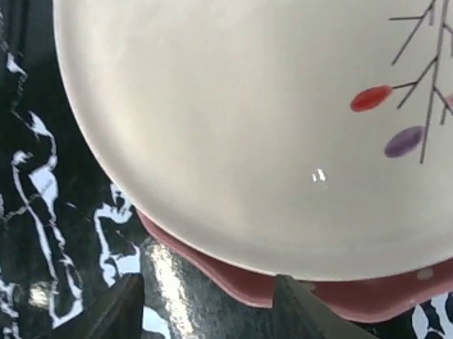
Fingertips to the pink scalloped plate at column 399, row 292, what's the distance?
a: 14 cm
b: 9 cm
Answer:
b: 9 cm
Current distance from fingertips to the cream sprig plate at column 335, row 74?
a: 6 cm
b: 9 cm
Answer:
b: 9 cm
